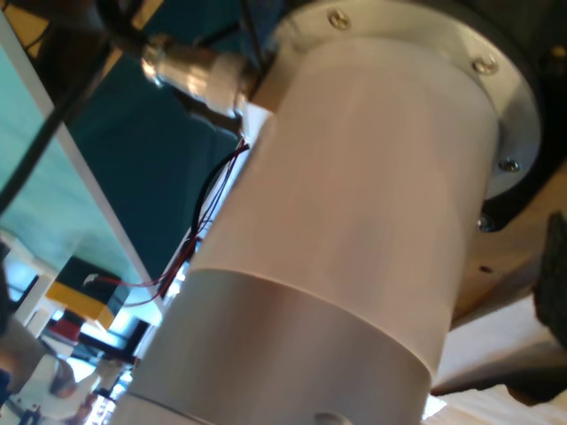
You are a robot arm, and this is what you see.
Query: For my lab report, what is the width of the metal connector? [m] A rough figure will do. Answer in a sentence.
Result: It measures about 0.02 meters.
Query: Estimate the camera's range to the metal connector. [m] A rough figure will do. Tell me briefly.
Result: About 0.22 meters.
